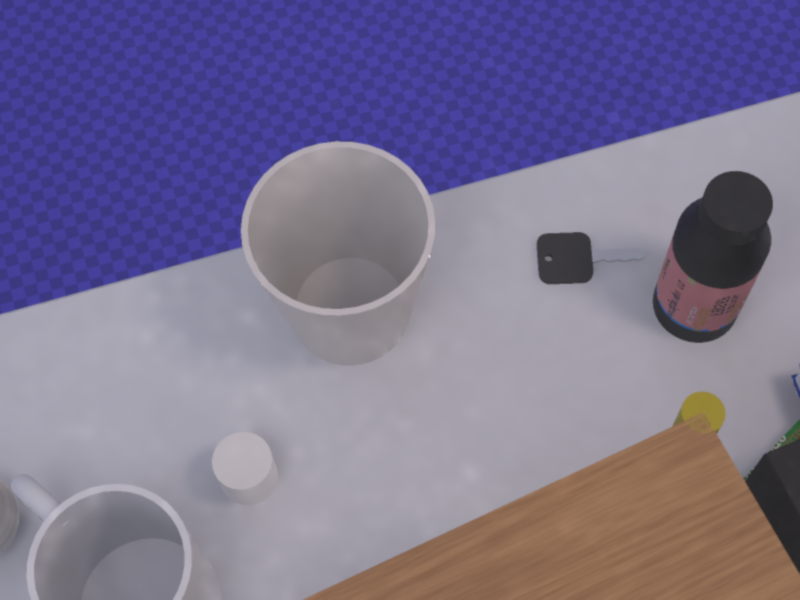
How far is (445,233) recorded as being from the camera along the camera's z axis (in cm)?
72.4

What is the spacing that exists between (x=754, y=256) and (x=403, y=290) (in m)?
0.16

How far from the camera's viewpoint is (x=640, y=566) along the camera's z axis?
0.43m

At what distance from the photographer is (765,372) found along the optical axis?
0.69 m

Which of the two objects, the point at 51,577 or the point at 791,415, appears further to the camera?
the point at 791,415

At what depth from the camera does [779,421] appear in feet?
2.23

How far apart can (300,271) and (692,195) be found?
0.21 m

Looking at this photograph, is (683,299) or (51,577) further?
(683,299)

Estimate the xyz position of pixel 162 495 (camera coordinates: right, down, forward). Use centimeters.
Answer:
(-11.4, 9.4, 67.1)

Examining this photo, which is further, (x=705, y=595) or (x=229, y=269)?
(x=229, y=269)

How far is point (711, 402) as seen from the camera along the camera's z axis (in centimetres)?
45.3

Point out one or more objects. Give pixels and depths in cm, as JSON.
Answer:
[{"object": "mug", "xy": [112, 547], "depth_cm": 65.3}, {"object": "cap", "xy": [245, 468], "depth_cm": 64.7}]

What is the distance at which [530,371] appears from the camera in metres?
0.69

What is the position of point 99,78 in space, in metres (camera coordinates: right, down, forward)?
(-0.326, -0.240, 1.510)

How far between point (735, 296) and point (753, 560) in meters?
0.23

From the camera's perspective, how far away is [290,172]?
2.107 feet

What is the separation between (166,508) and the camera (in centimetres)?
58.1

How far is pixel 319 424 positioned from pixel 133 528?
103 mm
